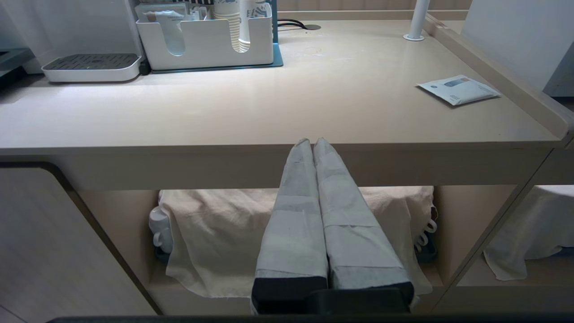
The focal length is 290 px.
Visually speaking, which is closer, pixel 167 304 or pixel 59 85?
pixel 59 85

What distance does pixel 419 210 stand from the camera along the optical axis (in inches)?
29.53

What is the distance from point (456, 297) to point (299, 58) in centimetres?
79.6

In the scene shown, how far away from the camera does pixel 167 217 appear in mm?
751

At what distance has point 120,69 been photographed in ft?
1.978

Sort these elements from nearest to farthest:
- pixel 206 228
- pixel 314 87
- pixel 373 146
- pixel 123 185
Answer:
pixel 373 146 < pixel 123 185 < pixel 314 87 < pixel 206 228

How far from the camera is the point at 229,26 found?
24.18 inches

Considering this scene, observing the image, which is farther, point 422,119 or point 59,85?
point 59,85

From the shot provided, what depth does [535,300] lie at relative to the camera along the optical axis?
847 mm

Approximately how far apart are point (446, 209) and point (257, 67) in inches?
23.60

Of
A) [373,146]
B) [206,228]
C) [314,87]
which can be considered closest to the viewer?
[373,146]

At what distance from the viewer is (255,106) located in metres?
0.533

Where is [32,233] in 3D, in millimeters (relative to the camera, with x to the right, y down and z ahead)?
(-509, 137, 579)

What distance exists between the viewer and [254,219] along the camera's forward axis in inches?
30.07

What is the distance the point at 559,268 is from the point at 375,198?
0.589 meters

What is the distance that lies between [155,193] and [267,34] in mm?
522

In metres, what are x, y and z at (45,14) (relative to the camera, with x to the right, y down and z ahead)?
(-0.507, -0.315, 0.608)

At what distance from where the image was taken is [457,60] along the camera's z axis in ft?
2.273

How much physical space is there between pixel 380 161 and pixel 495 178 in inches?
8.74

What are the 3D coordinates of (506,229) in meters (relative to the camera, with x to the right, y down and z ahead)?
(0.607, 0.180, 0.801)

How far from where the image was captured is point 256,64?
667 mm

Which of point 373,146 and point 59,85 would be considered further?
point 59,85

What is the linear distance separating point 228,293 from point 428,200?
0.587 metres
